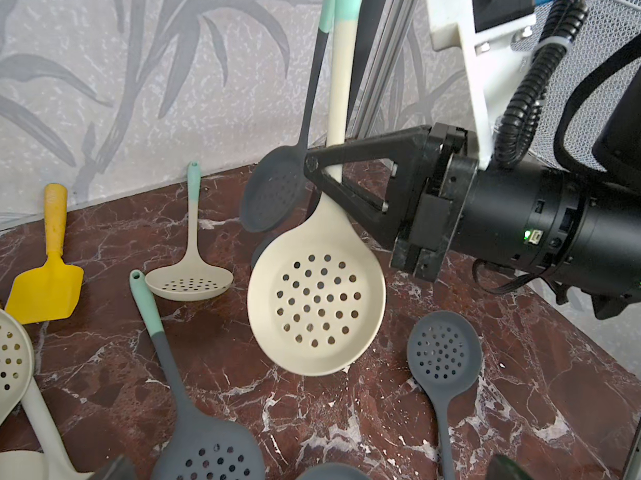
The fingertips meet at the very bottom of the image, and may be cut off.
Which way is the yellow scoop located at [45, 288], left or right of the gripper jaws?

left

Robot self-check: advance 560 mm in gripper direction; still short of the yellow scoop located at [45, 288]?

no

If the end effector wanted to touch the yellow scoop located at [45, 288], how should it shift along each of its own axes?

303 mm to the left; 103 mm down; 288 mm forward

